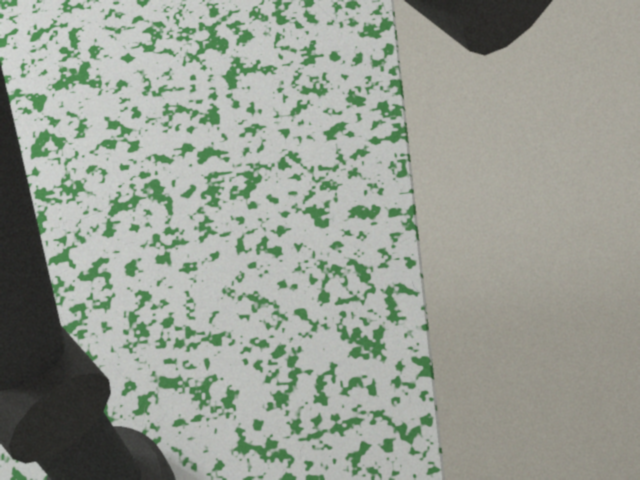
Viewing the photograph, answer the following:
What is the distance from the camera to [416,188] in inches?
76.19

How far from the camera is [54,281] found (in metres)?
0.895

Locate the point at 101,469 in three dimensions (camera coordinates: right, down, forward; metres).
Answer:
(-0.123, 0.129, 0.711)

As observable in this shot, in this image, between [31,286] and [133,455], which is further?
[133,455]

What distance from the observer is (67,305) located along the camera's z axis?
0.884m

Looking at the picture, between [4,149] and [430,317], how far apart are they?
137.6 centimetres

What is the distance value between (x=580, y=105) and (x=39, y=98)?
1186 mm

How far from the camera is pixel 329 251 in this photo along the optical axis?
2.902 ft

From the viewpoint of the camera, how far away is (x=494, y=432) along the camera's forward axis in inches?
68.01

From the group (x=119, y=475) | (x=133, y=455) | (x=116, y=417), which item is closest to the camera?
(x=119, y=475)

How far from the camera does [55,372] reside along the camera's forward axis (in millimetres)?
606

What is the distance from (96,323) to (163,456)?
0.130 m

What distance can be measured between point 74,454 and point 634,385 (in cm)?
120.6

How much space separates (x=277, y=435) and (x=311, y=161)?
212 millimetres

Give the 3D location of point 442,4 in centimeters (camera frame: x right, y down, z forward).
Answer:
(4.5, -8.6, 46.0)

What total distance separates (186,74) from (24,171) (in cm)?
46.9

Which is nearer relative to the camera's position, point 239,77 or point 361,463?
point 361,463

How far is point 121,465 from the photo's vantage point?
2.408 ft

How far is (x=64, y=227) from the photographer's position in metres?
0.917

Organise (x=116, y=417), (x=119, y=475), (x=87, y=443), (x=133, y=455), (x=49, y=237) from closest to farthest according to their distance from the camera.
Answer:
(x=87, y=443), (x=119, y=475), (x=133, y=455), (x=116, y=417), (x=49, y=237)

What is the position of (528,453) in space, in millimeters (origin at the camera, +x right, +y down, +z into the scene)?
(281, 288, 1708)

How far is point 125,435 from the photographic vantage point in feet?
2.601
